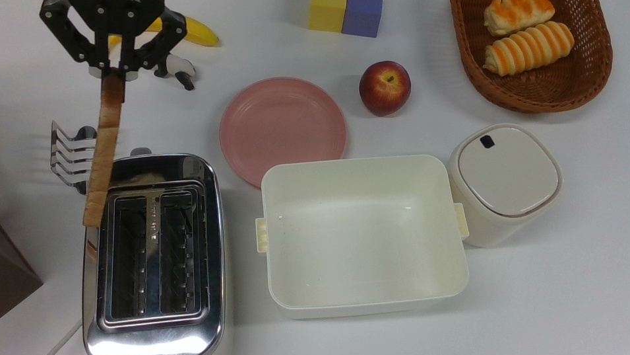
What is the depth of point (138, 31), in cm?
54.5
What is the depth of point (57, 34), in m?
0.532
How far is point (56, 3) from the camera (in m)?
0.521
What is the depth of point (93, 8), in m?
0.516
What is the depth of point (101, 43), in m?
0.540
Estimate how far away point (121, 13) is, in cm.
53.0
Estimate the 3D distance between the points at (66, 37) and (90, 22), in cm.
2.7
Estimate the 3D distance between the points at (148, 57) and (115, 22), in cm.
4.6
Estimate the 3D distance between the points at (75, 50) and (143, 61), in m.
0.061
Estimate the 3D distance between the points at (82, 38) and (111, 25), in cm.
4.2
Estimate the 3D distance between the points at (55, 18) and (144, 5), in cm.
7.9
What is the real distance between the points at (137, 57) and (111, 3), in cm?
6.1
